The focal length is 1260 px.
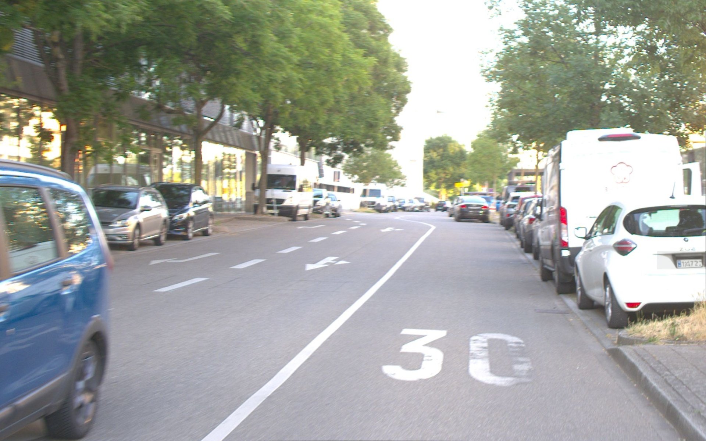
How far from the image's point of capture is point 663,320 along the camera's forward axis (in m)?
14.7

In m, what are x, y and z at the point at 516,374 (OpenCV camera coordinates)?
(1.52, 1.45, 11.57)

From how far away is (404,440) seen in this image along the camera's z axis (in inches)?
330

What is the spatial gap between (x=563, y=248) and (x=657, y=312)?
6674 millimetres

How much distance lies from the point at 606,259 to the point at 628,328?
1.46m

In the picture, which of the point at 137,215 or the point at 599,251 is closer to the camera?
the point at 599,251

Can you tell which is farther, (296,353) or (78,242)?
(296,353)

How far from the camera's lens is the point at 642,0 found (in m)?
12.8

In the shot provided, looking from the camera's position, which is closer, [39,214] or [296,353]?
[39,214]

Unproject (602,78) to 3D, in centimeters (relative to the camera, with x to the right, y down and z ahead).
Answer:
(475, -258, 2377)

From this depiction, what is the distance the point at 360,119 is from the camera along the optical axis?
172ft

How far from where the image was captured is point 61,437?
7341 mm

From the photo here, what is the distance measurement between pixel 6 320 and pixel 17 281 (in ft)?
1.24

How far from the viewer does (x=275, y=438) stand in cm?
836

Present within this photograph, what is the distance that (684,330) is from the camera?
43.8ft

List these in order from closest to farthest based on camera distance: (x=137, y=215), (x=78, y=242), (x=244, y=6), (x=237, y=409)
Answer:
(x=78, y=242), (x=237, y=409), (x=244, y=6), (x=137, y=215)

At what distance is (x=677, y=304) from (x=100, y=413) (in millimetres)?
8463

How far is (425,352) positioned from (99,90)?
1520 centimetres

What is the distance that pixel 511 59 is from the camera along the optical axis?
25316mm

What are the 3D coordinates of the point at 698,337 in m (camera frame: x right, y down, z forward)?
(3.50, 1.22, 12.67)

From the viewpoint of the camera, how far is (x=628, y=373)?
11.9m

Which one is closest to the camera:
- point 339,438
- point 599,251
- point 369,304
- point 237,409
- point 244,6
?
point 339,438

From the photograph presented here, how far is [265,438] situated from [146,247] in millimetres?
21477
